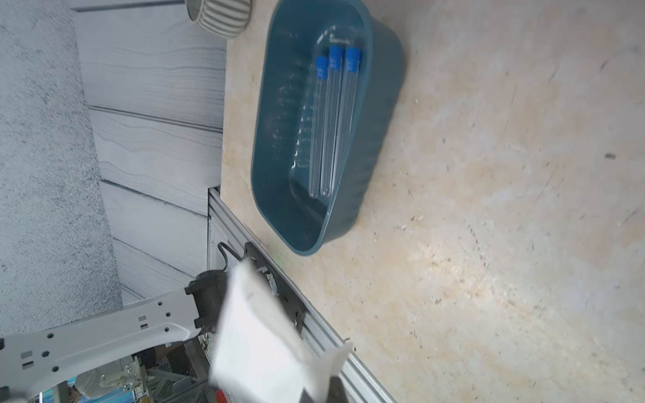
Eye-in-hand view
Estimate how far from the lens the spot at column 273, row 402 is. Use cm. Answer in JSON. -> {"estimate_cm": 9.5}
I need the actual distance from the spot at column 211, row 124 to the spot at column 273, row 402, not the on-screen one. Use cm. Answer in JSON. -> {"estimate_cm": 58.5}
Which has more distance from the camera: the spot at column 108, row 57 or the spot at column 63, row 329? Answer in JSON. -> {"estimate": "spot at column 108, row 57"}
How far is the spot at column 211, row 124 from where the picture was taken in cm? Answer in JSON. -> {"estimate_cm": 59.9}
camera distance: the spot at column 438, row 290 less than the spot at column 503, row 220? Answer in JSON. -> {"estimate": false}
